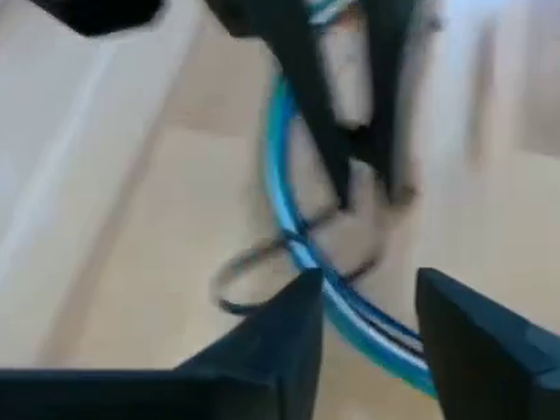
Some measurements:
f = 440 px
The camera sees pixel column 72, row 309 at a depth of 20 cm.
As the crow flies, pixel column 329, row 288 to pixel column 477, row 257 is 7 cm.
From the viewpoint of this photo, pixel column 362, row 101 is 23 cm away.
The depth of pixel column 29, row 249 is 21 cm.
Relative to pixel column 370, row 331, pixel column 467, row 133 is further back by 4 cm.
